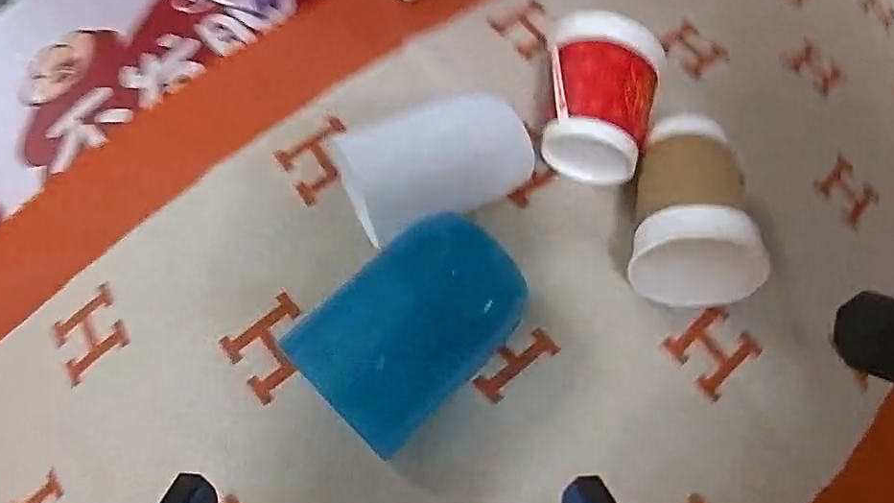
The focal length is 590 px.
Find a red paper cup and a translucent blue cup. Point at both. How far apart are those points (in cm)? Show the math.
Red paper cup: pixel (607, 59), depth ~ 28.7 cm
Translucent blue cup: pixel (420, 319), depth ~ 25.9 cm
Offset across the image ~ 17.9 cm
Depth offset = 28.7 - 25.9 = 2.8 cm
Straight-line distance = sqrt(offset across the image**2 + depth offset**2) = sqrt(17.9**2 + 2.8**2) = 18.1 cm
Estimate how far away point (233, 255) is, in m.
0.338
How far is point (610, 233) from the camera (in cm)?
32.4
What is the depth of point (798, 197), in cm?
32.3
